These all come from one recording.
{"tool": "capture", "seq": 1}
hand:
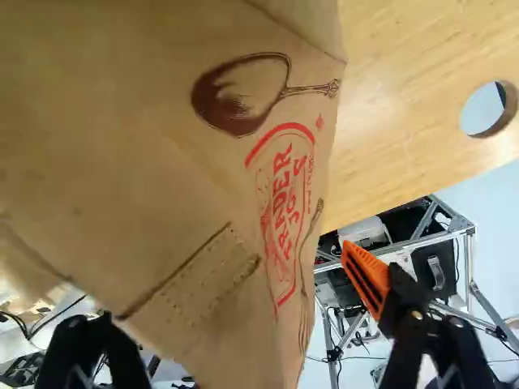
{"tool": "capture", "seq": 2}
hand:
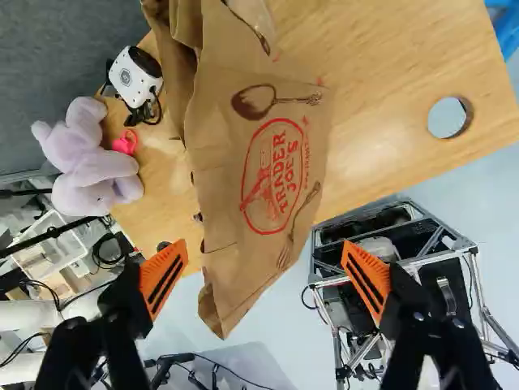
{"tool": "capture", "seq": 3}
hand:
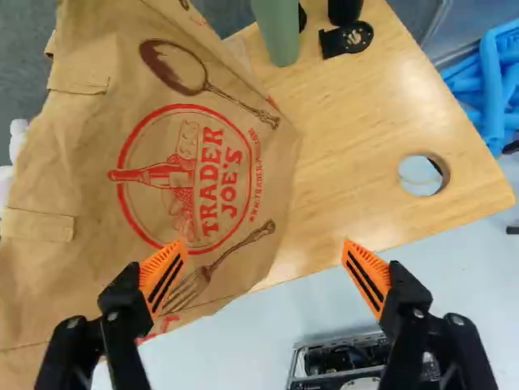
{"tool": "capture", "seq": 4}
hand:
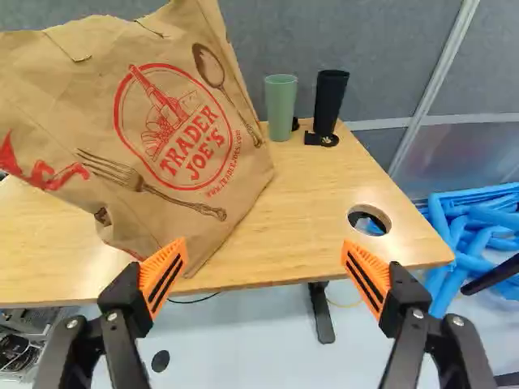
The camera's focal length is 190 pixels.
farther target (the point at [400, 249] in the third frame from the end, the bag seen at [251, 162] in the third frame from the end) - the point at [400, 249] in the third frame from the end
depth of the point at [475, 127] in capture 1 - 296 mm
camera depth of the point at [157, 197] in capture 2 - 607 mm
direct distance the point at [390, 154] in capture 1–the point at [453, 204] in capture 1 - 1166 mm
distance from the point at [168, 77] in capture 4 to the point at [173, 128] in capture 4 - 70 mm
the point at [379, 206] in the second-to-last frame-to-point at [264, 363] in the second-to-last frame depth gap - 655 mm
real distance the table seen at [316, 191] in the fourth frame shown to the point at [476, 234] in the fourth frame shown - 1202 mm
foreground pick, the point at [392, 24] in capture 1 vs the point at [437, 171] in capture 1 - the point at [392, 24] in capture 1
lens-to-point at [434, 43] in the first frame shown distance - 245 mm
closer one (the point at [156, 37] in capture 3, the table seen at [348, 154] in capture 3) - the point at [156, 37] in capture 3
